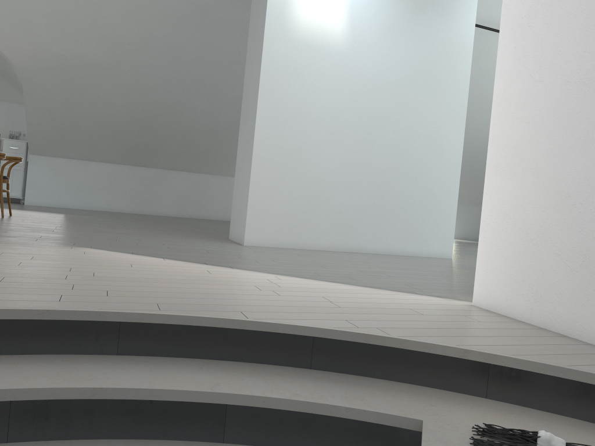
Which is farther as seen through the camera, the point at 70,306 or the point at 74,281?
the point at 74,281

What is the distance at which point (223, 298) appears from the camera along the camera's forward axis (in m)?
2.52

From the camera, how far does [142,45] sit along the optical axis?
7.64 meters

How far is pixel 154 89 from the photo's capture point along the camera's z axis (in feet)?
27.5

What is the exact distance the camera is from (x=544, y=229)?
8.50 ft

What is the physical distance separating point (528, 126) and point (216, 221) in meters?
7.74

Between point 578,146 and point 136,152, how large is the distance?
329 inches

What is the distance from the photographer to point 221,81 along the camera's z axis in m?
8.40

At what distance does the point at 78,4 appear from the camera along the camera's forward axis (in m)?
6.97

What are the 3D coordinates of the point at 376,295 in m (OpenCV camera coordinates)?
(0.47, 0.52, 3.03)

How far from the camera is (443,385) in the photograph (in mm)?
2006

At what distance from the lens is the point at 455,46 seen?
20.5ft

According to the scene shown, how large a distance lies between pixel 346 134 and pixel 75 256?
332cm

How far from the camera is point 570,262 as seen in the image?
243cm

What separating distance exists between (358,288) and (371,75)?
3342 mm

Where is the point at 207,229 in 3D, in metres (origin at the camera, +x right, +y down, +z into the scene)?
(-1.29, 0.32, 7.35)

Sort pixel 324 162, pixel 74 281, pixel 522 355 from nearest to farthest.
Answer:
pixel 522 355
pixel 74 281
pixel 324 162

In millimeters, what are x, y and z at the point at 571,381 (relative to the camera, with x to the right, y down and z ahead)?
(982, 623, 1846)

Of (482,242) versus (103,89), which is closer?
(482,242)

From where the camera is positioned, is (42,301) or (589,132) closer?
(42,301)

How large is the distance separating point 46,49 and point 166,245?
4554mm

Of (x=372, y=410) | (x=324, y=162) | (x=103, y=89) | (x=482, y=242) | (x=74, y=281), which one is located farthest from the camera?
(x=103, y=89)

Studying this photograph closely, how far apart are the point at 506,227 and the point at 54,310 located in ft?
7.45
